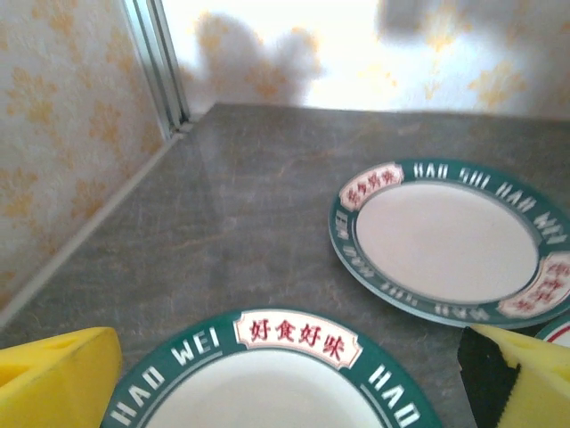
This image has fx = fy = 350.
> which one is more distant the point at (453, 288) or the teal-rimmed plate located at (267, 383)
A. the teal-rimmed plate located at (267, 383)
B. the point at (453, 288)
B
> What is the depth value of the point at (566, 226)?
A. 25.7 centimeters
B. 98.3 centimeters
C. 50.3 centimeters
A
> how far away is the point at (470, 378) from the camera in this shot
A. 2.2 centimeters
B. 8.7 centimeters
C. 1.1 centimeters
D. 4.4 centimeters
B
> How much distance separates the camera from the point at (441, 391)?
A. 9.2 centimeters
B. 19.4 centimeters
B
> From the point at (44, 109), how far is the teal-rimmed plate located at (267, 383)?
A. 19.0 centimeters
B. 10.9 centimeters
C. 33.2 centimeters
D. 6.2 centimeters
C
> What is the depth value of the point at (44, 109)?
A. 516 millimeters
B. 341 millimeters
B
